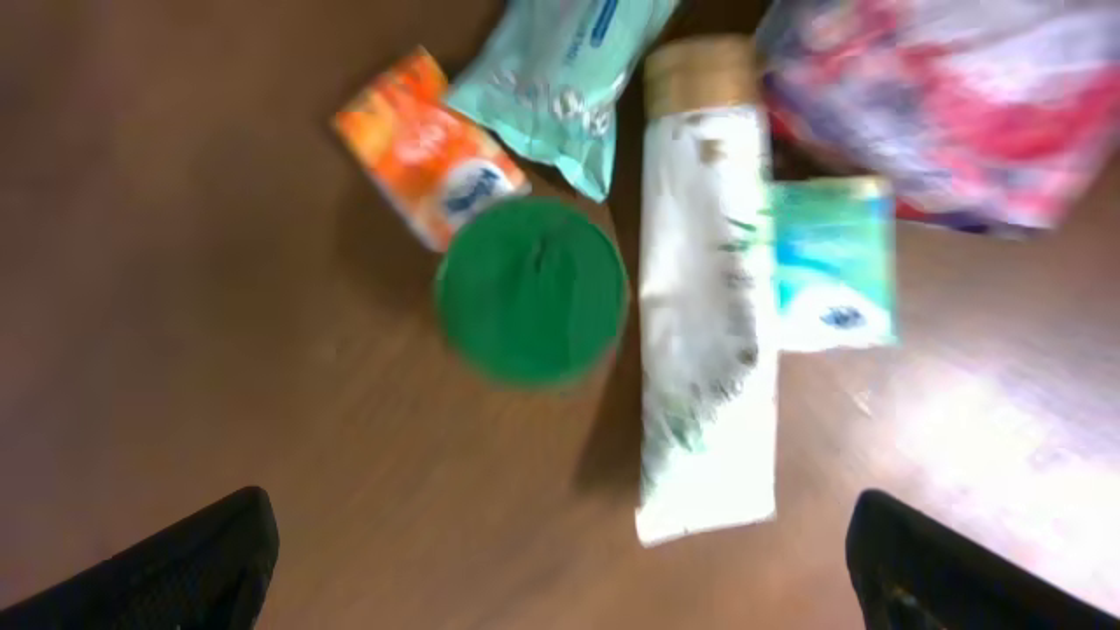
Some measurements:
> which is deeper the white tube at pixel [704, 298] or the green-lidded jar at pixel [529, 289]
The white tube
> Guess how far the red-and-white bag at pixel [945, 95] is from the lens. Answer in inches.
8.8 in
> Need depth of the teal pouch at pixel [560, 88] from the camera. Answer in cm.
24.6 cm
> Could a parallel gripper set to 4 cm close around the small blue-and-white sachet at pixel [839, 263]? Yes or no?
No
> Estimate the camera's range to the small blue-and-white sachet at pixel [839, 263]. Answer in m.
0.255 m
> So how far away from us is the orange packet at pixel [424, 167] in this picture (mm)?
263 mm
